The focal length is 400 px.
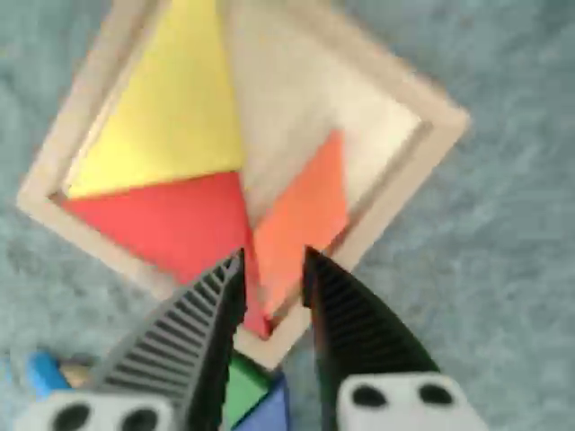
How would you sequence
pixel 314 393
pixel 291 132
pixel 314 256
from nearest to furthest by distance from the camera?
1. pixel 314 256
2. pixel 291 132
3. pixel 314 393

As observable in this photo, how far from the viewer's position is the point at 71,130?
0.149m

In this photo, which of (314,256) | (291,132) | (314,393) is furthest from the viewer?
(314,393)

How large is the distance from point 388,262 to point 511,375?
2.92 inches

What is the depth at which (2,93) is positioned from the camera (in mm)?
151

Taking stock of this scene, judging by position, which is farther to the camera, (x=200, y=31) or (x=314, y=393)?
(x=314, y=393)

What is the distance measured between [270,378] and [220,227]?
74 mm

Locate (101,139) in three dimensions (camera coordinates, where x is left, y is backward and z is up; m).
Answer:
(0.068, -0.149, 0.029)

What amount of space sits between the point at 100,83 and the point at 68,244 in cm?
6.7

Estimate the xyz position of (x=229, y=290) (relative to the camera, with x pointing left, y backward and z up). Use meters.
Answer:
(0.016, -0.109, -0.020)

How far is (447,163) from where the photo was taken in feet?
0.494

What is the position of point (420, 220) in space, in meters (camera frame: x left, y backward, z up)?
(-0.051, -0.157, -0.001)

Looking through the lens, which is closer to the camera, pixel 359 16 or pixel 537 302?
pixel 359 16

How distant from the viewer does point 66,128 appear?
0.148m

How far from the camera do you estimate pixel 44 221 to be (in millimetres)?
156

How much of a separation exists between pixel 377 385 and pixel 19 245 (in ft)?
0.526

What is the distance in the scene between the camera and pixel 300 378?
180 millimetres

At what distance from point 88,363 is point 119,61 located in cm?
13.0

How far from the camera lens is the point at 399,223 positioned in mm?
158

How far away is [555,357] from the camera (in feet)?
0.555

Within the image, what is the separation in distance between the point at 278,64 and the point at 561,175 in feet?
0.364

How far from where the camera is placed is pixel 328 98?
144 mm

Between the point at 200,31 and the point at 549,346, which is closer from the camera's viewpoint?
the point at 200,31
